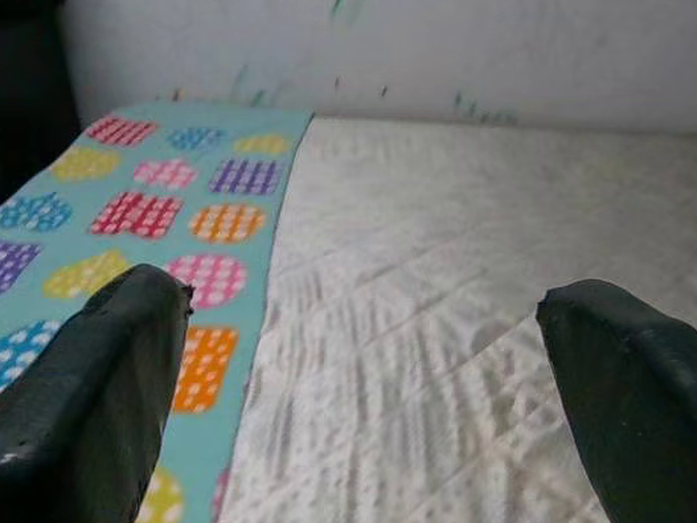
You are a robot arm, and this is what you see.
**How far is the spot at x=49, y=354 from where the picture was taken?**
2.6 inches

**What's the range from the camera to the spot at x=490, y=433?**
22.3 inches

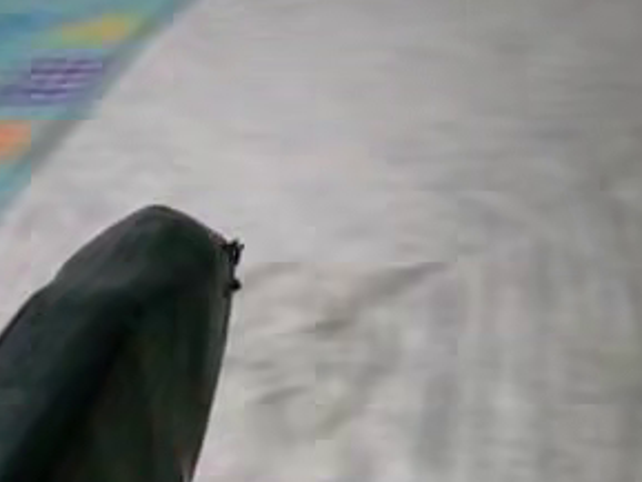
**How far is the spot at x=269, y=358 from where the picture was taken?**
28.7 inches

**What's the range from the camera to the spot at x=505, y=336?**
27.9 inches

